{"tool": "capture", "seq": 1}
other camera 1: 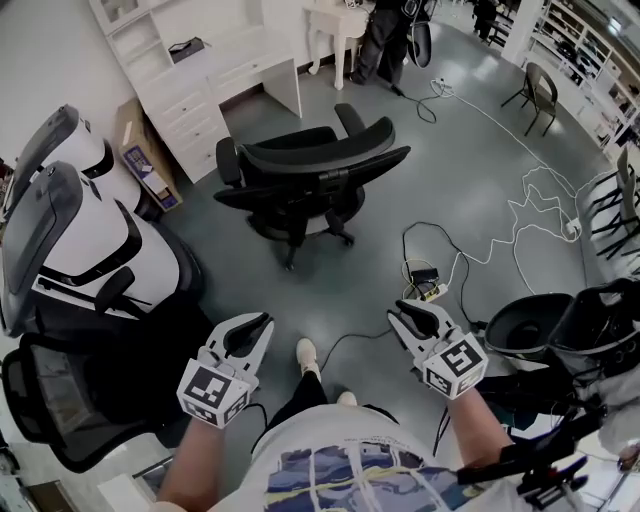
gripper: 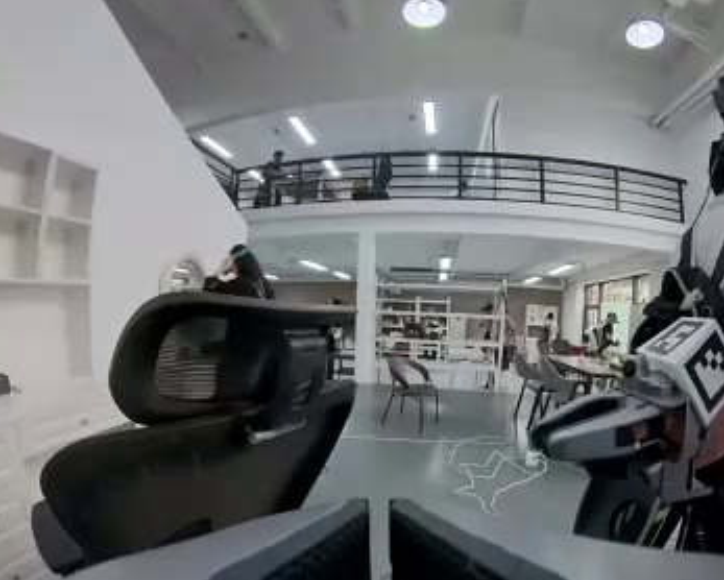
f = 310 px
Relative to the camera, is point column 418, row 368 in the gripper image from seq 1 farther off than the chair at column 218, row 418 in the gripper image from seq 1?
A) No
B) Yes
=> B) Yes
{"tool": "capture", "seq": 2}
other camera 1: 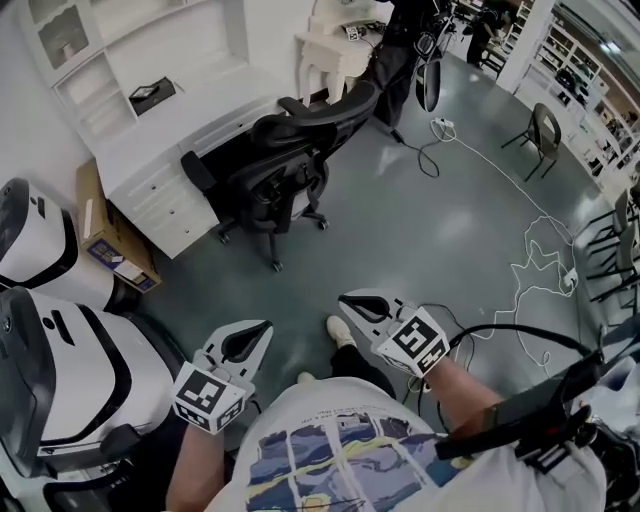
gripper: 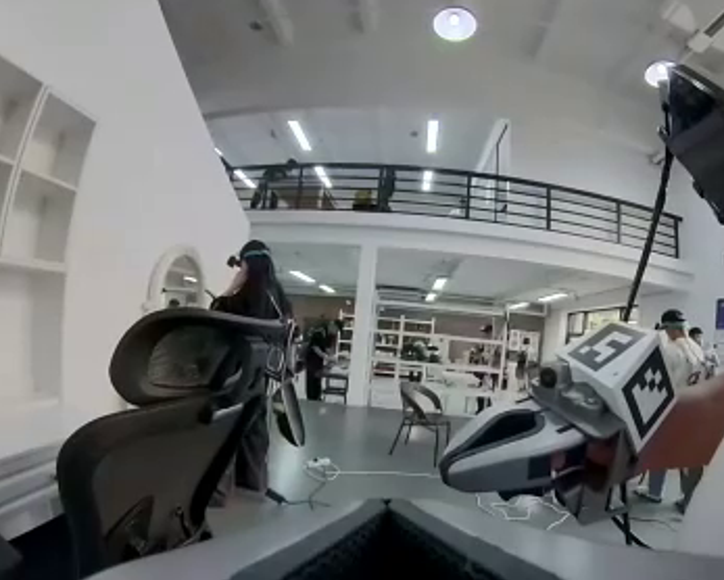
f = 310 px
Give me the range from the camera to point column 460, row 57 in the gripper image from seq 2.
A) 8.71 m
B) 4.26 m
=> B) 4.26 m
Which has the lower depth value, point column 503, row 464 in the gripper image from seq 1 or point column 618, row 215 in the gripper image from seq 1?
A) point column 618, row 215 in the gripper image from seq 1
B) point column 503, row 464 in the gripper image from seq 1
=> B) point column 503, row 464 in the gripper image from seq 1
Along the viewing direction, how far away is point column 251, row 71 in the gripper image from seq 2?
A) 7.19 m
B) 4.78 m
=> B) 4.78 m
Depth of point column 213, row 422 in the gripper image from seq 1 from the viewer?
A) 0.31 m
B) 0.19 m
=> A) 0.31 m
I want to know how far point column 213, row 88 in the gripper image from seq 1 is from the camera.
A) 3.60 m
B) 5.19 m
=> B) 5.19 m
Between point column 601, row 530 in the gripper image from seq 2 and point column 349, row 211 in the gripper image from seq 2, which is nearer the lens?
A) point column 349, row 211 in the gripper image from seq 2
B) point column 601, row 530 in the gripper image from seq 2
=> B) point column 601, row 530 in the gripper image from seq 2
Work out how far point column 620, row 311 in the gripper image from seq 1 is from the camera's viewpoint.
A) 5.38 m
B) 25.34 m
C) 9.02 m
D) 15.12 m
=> A) 5.38 m
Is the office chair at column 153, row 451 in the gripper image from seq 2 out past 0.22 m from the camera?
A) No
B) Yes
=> B) Yes
